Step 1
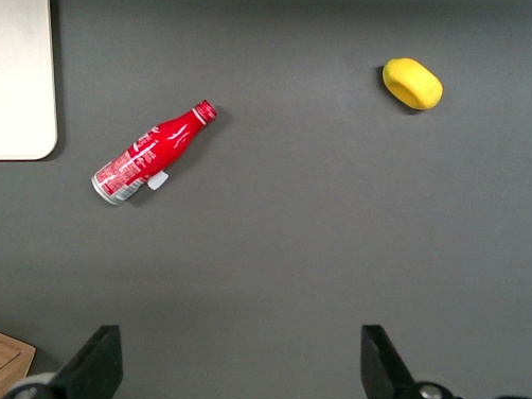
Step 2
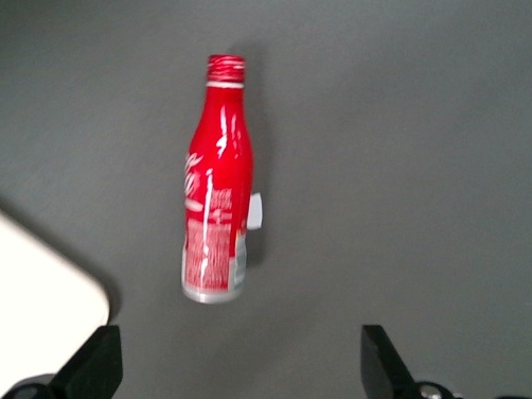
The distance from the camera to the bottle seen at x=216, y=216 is 29.8cm.
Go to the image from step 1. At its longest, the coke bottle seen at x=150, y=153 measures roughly 18.7cm.
